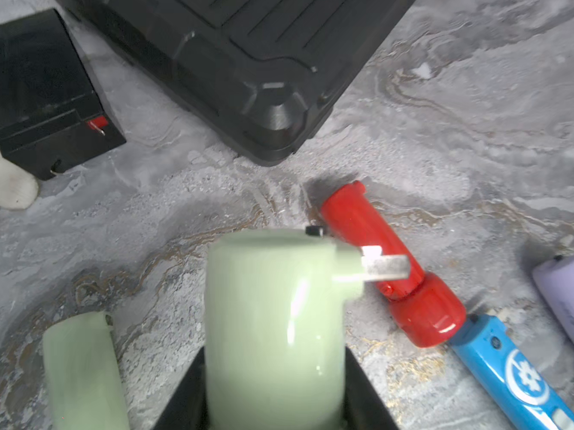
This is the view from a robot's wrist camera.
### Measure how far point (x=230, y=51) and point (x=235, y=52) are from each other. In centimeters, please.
approx. 0.3 cm

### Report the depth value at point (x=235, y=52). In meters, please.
approx. 0.185 m

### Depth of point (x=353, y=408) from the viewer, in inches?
approx. 3.0 in

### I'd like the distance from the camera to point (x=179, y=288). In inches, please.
approx. 8.7 in

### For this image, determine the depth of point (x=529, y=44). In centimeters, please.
approx. 33.3 cm

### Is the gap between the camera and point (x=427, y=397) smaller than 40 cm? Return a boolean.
true

